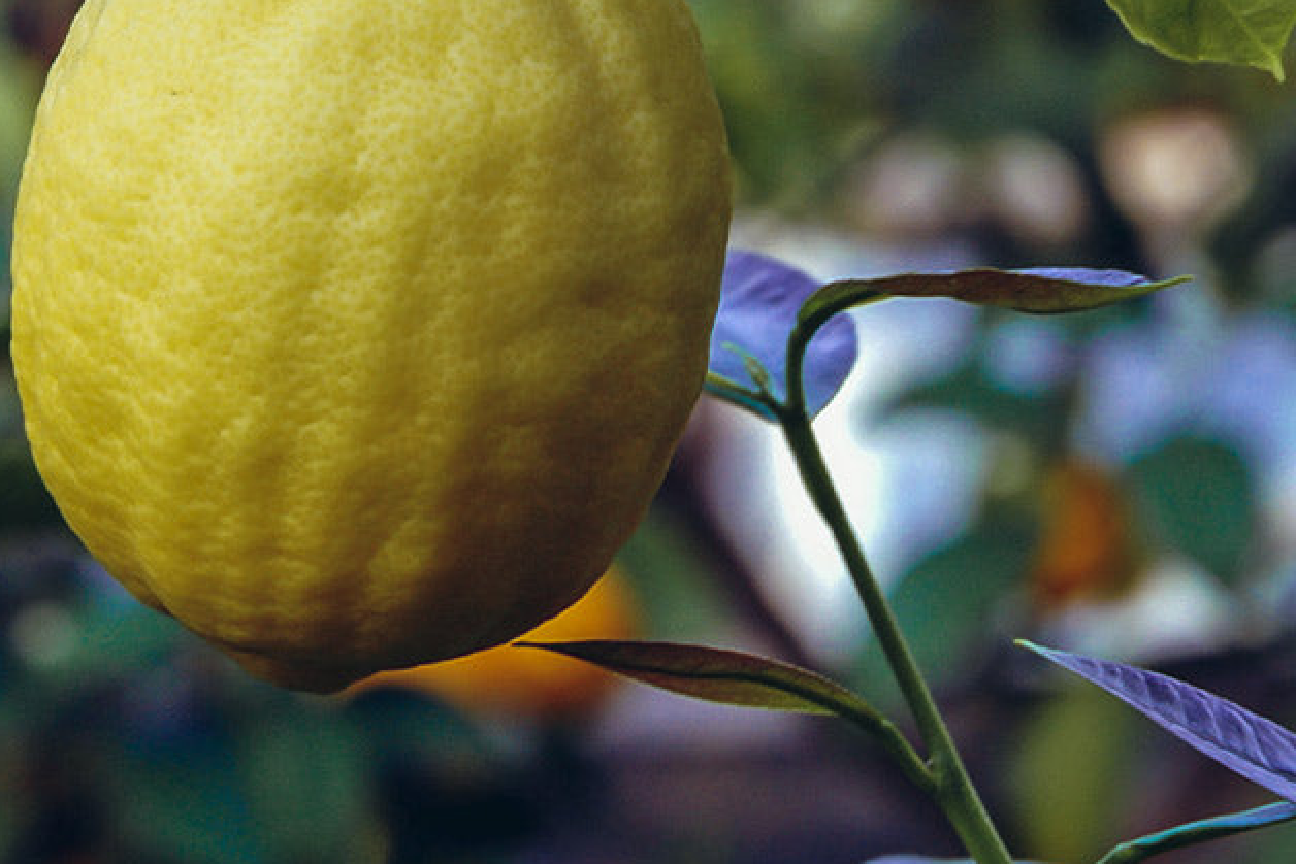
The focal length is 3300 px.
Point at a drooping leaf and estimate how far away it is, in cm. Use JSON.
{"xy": [995, 287], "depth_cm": 36.9}
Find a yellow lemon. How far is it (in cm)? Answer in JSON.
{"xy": [366, 256], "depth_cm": 36.1}
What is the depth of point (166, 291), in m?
0.364
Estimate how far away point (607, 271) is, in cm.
36.3
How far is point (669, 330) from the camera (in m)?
0.368
